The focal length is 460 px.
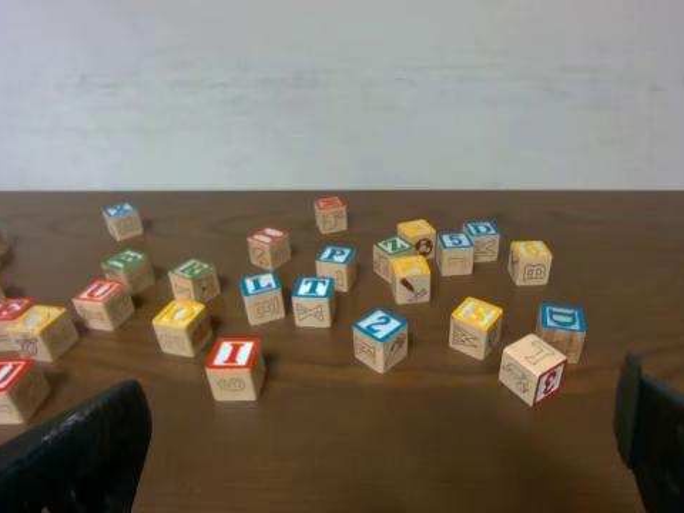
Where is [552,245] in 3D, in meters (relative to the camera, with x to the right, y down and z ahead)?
(0.225, -0.012, 0.478)

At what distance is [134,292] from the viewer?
1.441ft

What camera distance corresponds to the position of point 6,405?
31.1 centimetres

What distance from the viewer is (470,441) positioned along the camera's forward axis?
0.282m

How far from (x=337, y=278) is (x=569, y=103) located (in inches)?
14.50

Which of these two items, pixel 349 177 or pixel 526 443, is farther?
pixel 349 177

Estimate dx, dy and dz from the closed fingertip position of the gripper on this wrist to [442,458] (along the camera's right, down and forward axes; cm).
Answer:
(5.3, 8.7, 18.0)

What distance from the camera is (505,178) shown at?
1.963 ft

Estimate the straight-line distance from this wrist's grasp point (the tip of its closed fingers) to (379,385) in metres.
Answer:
0.241

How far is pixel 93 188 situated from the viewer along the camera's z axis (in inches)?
26.55

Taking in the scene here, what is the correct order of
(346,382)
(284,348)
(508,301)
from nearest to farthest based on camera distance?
(346,382) → (284,348) → (508,301)

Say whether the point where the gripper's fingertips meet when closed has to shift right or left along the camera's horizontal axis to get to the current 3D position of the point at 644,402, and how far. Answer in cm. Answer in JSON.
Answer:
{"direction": "right", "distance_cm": 5.0}

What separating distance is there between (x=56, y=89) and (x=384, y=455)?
1.982 ft

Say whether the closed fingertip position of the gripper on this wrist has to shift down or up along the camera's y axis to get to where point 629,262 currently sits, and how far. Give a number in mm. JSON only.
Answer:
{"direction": "up", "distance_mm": 28}

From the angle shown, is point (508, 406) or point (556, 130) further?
point (556, 130)

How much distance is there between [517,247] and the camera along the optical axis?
0.417 meters

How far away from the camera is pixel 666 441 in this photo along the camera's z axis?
0.077 metres

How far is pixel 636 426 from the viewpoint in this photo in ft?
0.282

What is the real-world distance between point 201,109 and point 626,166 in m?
0.551

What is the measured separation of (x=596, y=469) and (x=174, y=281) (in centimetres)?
34.9

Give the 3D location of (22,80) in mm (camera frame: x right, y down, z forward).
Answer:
(-399, -221, 606)

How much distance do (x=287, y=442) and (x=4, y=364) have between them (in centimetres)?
20.0

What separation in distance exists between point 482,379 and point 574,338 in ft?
0.239

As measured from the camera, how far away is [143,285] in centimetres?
44.7

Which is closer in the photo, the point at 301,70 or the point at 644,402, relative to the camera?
the point at 644,402

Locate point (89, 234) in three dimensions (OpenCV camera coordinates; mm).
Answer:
(-293, -26, 560)

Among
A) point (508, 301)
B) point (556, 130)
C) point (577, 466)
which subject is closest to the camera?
point (577, 466)
